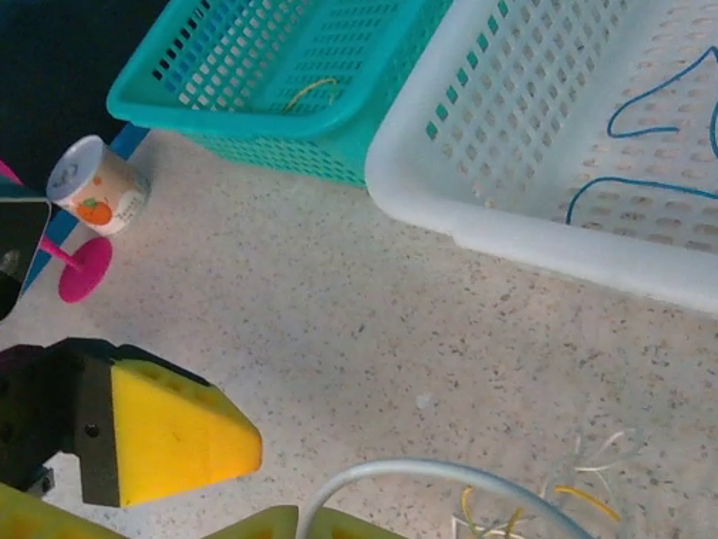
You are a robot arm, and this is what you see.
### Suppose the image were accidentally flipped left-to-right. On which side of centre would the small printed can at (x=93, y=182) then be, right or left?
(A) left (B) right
B

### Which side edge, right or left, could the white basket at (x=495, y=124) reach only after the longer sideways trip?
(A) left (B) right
A

